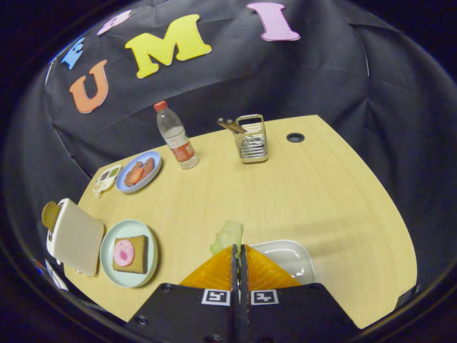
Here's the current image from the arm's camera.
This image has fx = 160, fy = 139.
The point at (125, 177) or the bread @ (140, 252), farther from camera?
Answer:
the point at (125, 177)
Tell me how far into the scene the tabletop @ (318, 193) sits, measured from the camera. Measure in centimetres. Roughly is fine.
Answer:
~29 centimetres
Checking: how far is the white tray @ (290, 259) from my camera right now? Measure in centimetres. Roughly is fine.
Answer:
~20 centimetres
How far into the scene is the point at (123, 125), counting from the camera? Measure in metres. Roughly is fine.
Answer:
~0.68 metres
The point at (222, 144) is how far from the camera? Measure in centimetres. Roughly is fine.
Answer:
~55 centimetres
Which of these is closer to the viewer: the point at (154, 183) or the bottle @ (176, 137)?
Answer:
the bottle @ (176, 137)
